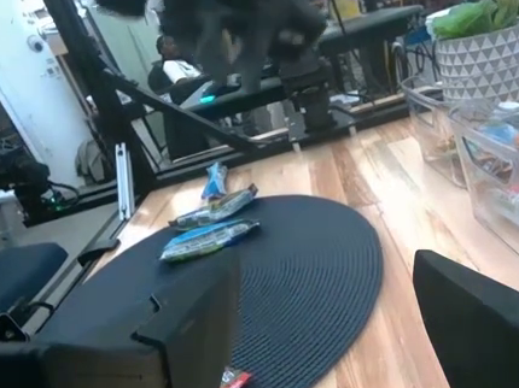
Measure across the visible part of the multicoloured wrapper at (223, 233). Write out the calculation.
Physical size ≈ 12.4 cm
Edges: (162, 254), (258, 222)
Size in the image = sqrt((258 - 162)^2 + (254 - 222)^2) = 101 px
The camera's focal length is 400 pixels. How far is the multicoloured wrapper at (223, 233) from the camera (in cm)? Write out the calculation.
Distance = focal length * physical size / size in the image = 400 * 12.4 / 101 = 49.1 cm
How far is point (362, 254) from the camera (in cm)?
38.9
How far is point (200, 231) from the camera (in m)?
0.51
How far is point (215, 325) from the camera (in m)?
0.08
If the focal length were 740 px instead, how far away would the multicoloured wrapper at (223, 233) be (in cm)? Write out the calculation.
Distance = focal length * physical size / size in the image = 740 * 12.4 / 101 = 90.9 cm
